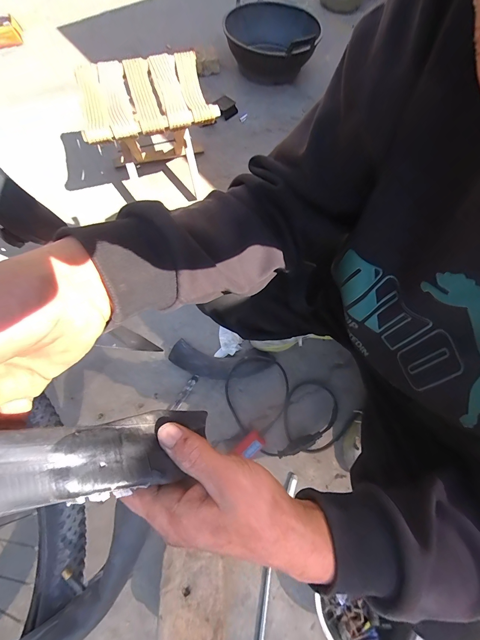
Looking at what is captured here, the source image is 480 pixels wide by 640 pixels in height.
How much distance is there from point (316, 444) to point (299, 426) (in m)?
0.052

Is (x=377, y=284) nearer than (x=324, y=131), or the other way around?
(x=324, y=131)

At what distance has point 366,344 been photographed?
0.346 meters

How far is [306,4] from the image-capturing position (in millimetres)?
1389

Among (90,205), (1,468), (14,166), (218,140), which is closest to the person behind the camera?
(1,468)

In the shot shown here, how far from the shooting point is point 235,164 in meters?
1.037

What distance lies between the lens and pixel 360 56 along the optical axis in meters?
0.215

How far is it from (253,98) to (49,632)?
4.707 ft

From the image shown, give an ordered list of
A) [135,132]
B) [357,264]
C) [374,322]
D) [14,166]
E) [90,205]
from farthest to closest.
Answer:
1. [14,166]
2. [90,205]
3. [135,132]
4. [374,322]
5. [357,264]

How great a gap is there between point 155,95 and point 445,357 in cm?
81.3

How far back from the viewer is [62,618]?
321mm

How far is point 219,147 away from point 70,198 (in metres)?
0.525

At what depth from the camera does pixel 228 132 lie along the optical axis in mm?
1069

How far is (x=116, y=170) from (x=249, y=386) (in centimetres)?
82.2

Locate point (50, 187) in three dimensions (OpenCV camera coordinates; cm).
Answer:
(-92.1, -64.6, 142.3)

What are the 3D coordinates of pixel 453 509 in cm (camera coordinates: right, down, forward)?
(17.8, 15.7, 24.3)

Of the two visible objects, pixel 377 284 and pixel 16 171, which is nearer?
pixel 377 284

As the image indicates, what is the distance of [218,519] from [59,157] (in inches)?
66.08

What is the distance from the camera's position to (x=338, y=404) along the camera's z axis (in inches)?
27.31

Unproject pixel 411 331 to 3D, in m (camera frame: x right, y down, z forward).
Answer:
(0.173, 0.012, 0.294)

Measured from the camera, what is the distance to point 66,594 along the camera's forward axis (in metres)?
0.358

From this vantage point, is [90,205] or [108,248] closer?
[108,248]

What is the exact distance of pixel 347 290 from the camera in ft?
1.038
